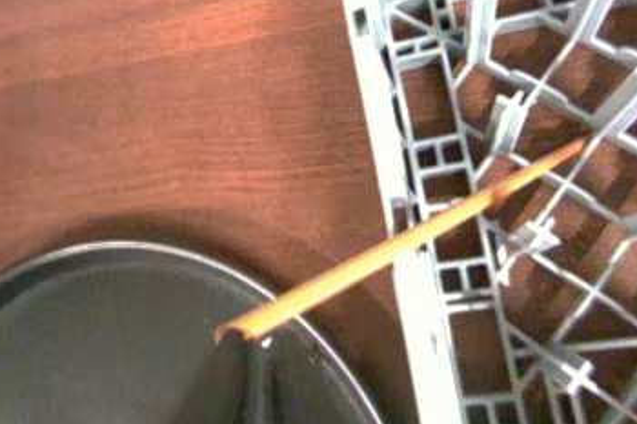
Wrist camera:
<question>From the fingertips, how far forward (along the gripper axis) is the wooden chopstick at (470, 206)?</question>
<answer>0.148 metres</answer>
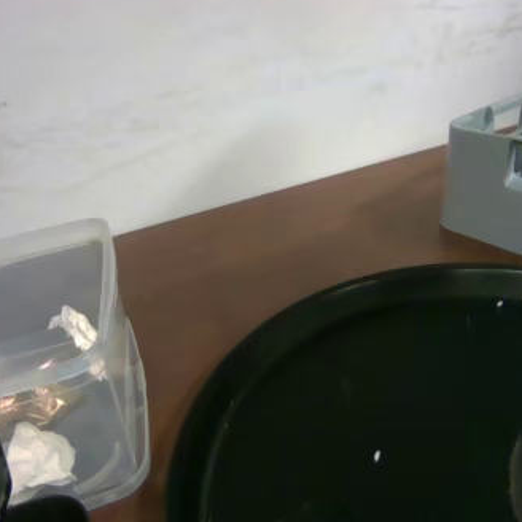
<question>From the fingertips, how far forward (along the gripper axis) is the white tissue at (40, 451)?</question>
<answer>0.146 metres</answer>
